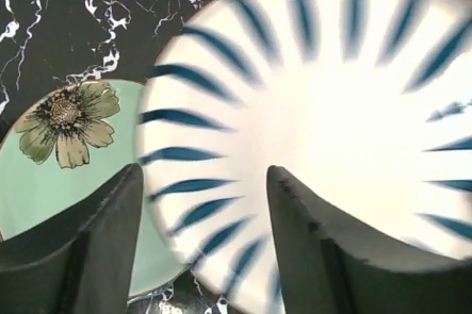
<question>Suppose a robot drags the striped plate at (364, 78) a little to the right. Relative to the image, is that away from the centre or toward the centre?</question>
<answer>away from the centre</answer>
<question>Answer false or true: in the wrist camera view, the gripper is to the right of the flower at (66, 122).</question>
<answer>true</answer>
